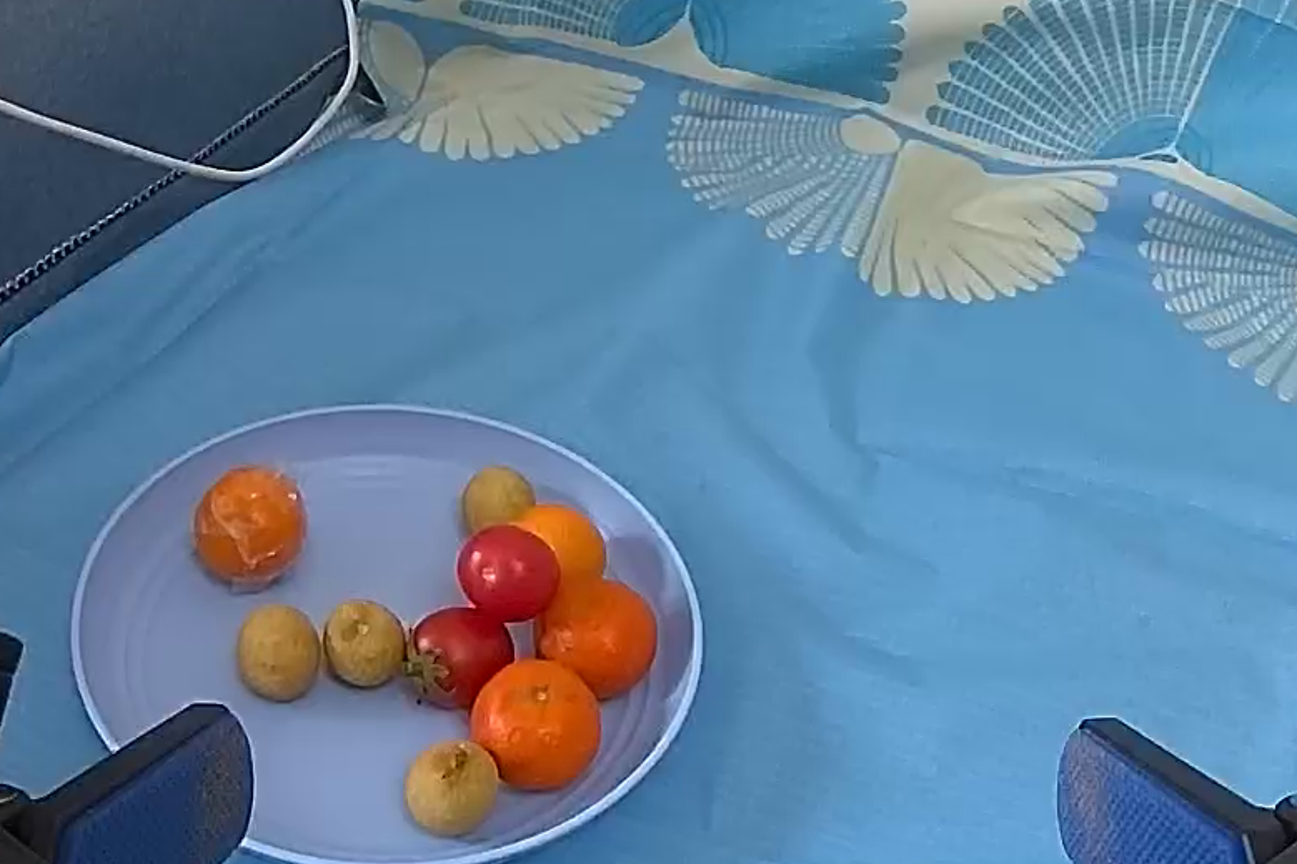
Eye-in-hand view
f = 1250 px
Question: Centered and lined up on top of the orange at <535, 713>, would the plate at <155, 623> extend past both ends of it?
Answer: Yes.

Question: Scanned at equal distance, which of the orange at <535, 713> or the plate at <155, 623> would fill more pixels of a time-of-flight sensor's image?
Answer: The plate.

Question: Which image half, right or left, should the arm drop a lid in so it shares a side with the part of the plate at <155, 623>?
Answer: Left.

